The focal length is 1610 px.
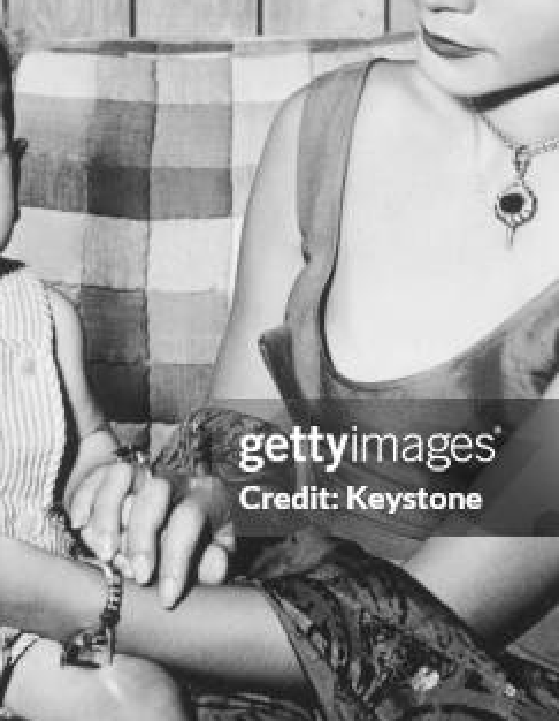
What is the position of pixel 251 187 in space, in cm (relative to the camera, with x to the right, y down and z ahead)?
(-2, -11, 105)

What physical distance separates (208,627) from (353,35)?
56 centimetres

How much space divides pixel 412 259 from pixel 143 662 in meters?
0.29

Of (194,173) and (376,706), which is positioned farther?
(194,173)

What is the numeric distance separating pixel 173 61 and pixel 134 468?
390 mm

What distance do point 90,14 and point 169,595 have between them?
56 centimetres

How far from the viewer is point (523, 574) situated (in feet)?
2.82

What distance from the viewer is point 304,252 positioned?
0.99 m

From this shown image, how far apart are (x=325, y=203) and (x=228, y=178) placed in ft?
0.56

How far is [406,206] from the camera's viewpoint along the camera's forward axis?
97 centimetres

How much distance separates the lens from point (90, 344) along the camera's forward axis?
3.58 feet

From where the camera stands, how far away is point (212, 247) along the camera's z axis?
3.68 ft

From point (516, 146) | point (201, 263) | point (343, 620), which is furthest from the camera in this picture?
point (201, 263)

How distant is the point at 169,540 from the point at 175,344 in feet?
1.01

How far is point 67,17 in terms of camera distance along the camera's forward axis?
120 centimetres

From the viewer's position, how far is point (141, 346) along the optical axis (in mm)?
1098

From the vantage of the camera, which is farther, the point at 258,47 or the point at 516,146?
the point at 258,47

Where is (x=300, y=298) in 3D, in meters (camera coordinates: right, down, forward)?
(0.01, -0.04, 0.96)

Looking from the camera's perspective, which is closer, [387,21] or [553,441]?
[553,441]

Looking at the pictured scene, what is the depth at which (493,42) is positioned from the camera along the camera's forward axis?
902 mm

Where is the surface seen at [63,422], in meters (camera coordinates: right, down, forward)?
(-0.12, 0.04, 0.92)

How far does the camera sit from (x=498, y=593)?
2.79 feet

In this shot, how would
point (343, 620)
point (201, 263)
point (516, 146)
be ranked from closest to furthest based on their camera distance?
1. point (343, 620)
2. point (516, 146)
3. point (201, 263)
